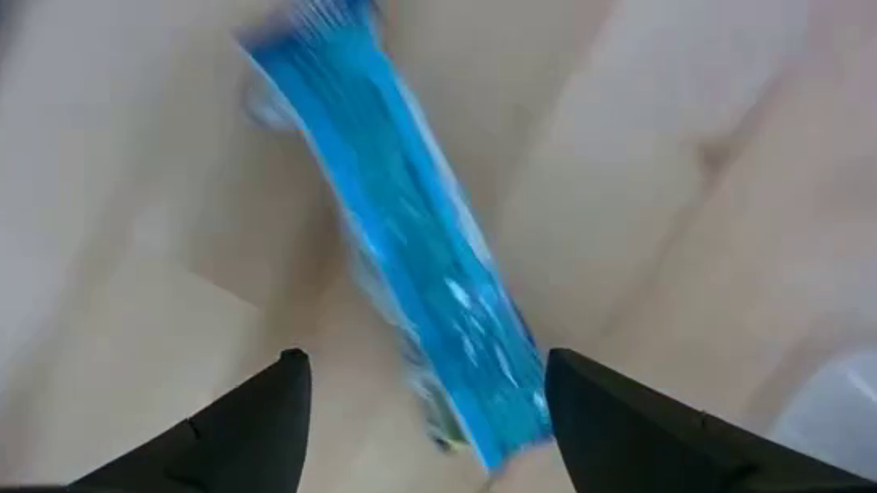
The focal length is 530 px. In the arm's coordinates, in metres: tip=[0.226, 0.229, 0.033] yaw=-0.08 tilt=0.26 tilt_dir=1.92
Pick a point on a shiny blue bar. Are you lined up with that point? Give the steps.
Shiny blue bar: at (401, 257)
Spot straight below the gripper: (443, 363)
Gap right in the image ~ -0.010 m
Gap up in the image ~ 0.024 m
Image right, in the arm's axes = (cos(yaw), sin(yaw)) = (cos(-0.08), sin(-0.08)) = (0.997, -0.080)
Image up, in the arm's axes = (-sin(yaw), cos(yaw)) = (0.080, 0.997)
Move = gap right * image right + gap up * image up = -0.010 * (0.997, -0.080) + 0.024 * (0.080, 0.997) = (-0.008, 0.025) m
New position = tip + move = (0.226, 0.229) + (-0.008, 0.025) = (0.218, 0.254) m
Length of the move = sqrt((-0.008)**2 + 0.025**2) = 0.026 m
Lined up (within 0.02 m)? 0.026 >= 0.02, so no
